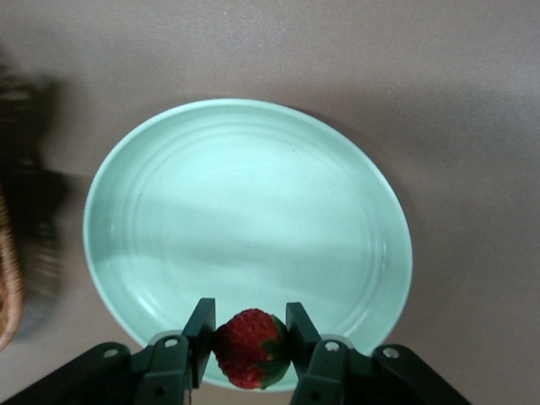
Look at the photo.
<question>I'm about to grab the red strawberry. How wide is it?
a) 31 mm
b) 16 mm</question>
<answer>a) 31 mm</answer>
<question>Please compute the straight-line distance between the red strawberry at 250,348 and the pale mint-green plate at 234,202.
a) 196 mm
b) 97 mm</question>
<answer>b) 97 mm</answer>
